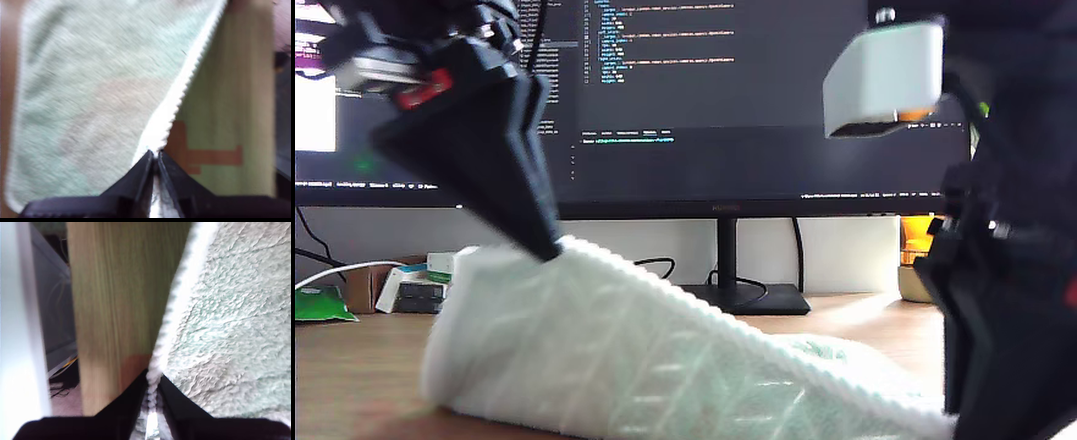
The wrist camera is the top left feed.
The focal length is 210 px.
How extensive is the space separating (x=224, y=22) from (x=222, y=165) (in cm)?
14.9

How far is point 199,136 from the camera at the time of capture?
214mm

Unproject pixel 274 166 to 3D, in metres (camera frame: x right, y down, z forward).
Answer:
(0.121, 0.053, 0.198)

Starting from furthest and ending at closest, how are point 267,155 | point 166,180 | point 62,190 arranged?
point 62,190, point 267,155, point 166,180

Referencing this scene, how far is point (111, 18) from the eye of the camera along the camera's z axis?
24.4cm

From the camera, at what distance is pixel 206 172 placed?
0.688ft

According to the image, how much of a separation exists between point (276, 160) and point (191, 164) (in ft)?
1.746

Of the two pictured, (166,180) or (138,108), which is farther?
(138,108)

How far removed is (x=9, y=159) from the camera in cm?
25.7

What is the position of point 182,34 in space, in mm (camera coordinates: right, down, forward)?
(37, -84, 224)

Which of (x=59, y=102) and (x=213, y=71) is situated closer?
(x=213, y=71)

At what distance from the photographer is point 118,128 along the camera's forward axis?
225 millimetres

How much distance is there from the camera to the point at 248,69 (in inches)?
8.30

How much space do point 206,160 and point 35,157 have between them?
0.199 m

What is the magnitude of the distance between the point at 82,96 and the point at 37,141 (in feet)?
0.260

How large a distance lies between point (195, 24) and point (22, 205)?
0.288 meters

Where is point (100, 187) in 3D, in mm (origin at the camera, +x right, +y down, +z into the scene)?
(-52, 82, 225)

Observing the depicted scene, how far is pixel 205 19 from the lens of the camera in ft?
0.725

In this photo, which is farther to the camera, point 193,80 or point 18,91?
point 18,91

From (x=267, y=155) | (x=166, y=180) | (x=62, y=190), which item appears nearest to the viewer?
(x=166, y=180)

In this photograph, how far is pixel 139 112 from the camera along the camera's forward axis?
0.222 meters

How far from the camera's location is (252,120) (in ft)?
0.676

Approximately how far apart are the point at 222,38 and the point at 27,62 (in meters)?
0.241
